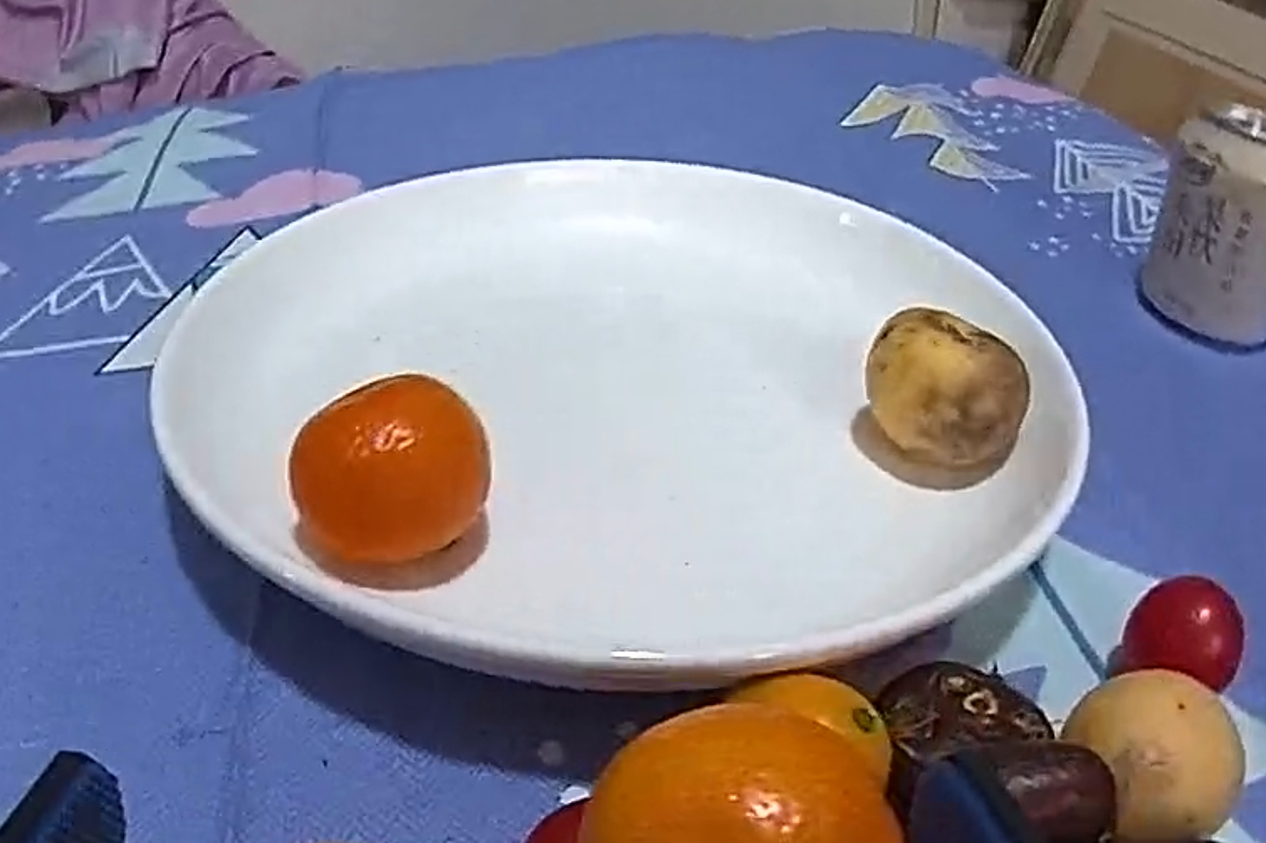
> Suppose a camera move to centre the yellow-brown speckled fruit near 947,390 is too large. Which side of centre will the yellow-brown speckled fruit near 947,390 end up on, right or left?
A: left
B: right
A
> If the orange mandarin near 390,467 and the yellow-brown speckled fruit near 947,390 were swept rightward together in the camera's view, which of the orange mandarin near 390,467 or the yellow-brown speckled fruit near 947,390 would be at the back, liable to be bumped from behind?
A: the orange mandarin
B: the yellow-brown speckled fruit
A
